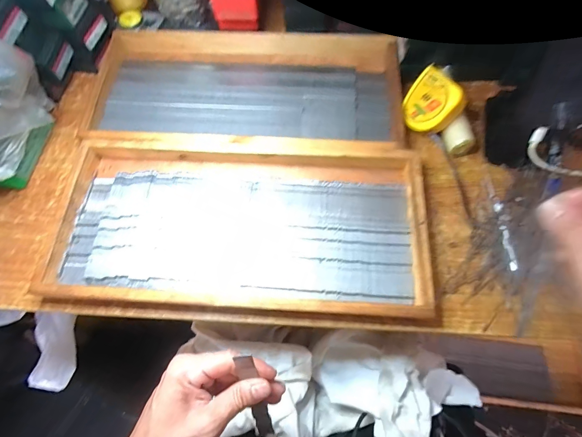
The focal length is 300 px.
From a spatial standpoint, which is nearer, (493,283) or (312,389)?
(493,283)

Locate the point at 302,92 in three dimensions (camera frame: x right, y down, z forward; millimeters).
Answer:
(17, -183, 443)

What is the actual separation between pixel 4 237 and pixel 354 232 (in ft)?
1.449

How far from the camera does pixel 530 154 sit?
1.241ft

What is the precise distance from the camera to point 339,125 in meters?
0.418

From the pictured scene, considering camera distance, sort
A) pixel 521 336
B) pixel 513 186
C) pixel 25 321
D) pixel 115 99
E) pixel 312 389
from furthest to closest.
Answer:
1. pixel 25 321
2. pixel 312 389
3. pixel 115 99
4. pixel 513 186
5. pixel 521 336

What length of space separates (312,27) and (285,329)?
0.487 meters

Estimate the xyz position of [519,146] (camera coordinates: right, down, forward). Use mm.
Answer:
(290, -91, 387)

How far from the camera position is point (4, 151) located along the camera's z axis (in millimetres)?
366

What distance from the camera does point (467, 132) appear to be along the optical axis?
389mm

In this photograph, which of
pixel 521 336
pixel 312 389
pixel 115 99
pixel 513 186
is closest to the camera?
pixel 521 336

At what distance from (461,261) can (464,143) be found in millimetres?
150

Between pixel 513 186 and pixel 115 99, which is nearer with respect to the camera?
pixel 513 186

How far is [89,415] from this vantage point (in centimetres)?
65.4

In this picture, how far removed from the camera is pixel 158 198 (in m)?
0.393

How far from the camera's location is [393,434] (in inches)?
14.66

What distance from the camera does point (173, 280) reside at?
0.353 metres

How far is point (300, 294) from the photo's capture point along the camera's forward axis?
1.121ft

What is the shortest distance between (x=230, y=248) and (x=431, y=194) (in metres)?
0.263

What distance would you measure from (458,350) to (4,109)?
109.7cm

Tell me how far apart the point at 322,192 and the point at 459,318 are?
21.0 centimetres

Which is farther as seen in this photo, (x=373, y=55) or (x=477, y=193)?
(x=373, y=55)

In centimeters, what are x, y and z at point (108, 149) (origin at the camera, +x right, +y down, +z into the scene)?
(-24.1, -9.0, 40.1)
